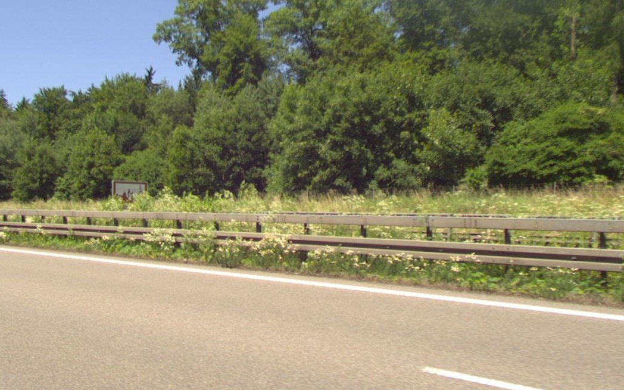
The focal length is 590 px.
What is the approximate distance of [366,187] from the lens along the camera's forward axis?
4440 cm

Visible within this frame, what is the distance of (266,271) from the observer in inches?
472

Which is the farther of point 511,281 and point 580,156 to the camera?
point 580,156

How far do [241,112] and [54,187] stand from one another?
101 feet

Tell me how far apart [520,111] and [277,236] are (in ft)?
116

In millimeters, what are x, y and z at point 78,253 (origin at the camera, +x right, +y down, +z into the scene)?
(-6444, 1585, 15752)

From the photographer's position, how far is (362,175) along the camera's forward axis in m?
43.8

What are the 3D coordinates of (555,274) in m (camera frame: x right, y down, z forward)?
(3.51, 1.14, 9.32)

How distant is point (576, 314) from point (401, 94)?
38.1m

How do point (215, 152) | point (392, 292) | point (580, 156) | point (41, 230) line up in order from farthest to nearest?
point (215, 152)
point (580, 156)
point (41, 230)
point (392, 292)

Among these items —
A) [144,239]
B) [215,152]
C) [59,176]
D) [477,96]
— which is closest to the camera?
[144,239]

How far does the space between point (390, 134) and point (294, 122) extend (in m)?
7.22

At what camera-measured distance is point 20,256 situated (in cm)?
1491

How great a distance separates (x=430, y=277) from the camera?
10.3 meters

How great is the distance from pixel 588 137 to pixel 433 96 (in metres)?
11.0

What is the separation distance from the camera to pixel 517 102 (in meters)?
42.3

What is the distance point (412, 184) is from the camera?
142 feet

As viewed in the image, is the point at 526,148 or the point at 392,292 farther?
the point at 526,148

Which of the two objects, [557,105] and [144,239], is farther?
[557,105]

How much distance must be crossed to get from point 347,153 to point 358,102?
12.3 feet

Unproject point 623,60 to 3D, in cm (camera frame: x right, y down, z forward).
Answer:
(2365, -1010, 4979)

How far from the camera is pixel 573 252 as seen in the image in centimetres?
927

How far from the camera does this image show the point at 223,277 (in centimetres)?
1137
